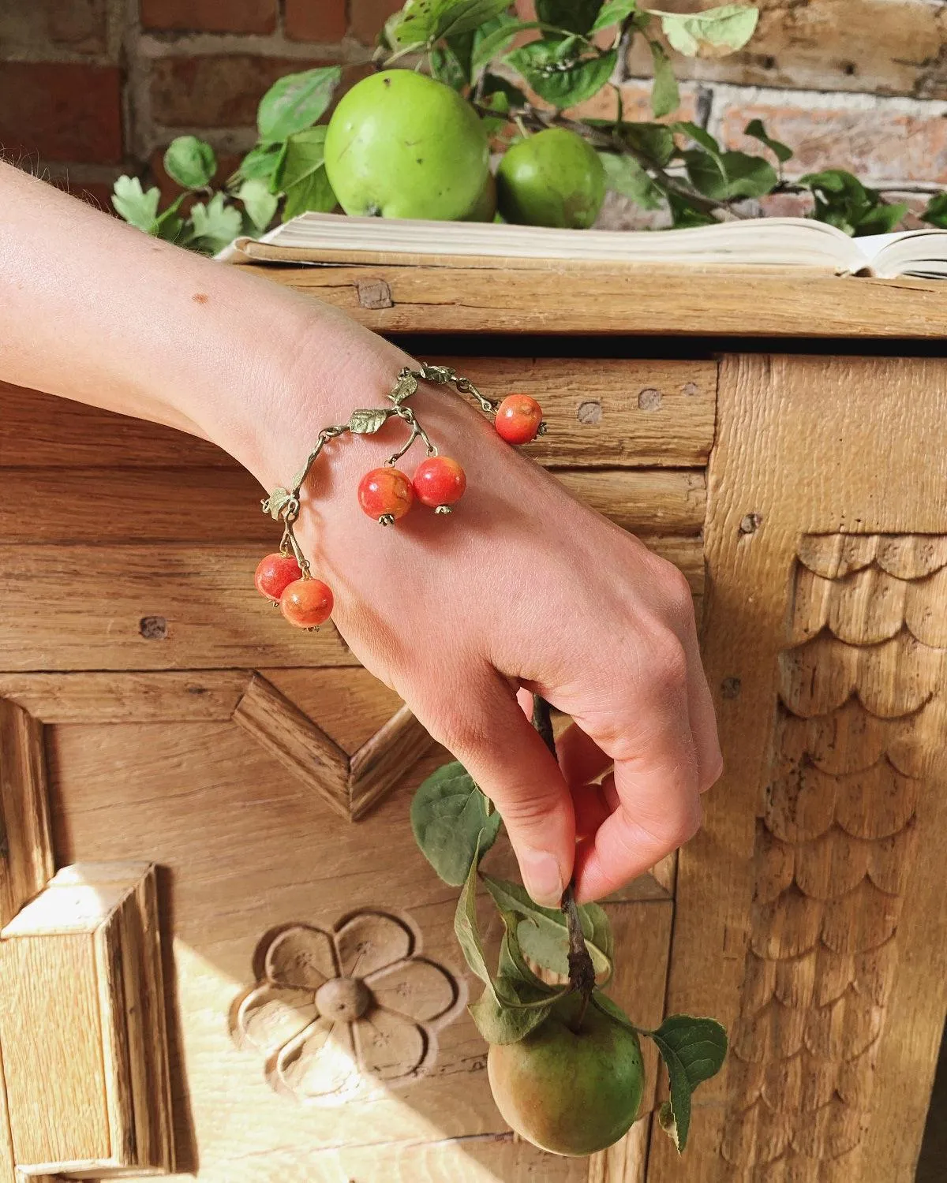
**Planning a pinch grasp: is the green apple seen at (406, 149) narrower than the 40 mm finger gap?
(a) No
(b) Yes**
a

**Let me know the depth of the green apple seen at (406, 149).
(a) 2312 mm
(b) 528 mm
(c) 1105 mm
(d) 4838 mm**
b

